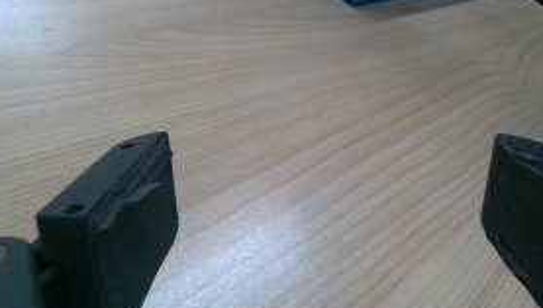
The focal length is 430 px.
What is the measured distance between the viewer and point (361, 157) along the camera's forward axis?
0.213 meters

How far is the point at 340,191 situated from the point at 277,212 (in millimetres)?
34

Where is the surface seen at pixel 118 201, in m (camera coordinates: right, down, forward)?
(-0.028, 0.009, 0.081)

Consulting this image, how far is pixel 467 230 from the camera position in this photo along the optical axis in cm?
19.7

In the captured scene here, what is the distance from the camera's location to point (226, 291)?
0.496ft

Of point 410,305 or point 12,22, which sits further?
point 12,22

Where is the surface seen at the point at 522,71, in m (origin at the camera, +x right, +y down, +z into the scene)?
(0.201, -0.066, 0.327)

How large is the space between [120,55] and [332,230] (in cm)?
13.6

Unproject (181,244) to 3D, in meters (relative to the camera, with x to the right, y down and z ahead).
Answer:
(-0.033, 0.033, 0.159)

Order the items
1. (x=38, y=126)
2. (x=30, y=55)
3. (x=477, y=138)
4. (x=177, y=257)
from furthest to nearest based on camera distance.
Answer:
(x=477, y=138) > (x=30, y=55) > (x=38, y=126) > (x=177, y=257)

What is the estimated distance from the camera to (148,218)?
9.1cm

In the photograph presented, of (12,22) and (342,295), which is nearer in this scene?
(342,295)

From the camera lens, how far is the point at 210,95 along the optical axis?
21.6 centimetres

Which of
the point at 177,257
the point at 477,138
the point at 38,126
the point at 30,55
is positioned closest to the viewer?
the point at 177,257

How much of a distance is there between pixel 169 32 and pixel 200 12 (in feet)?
0.100

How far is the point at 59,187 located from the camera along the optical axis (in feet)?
0.536

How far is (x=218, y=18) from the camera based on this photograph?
0.264 metres

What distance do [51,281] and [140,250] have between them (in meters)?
0.018

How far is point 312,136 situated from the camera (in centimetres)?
21.5

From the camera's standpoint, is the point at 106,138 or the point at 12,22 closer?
the point at 106,138

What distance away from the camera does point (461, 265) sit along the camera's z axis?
0.183 meters

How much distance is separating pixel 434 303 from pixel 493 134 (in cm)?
13.7

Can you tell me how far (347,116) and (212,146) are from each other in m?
0.080
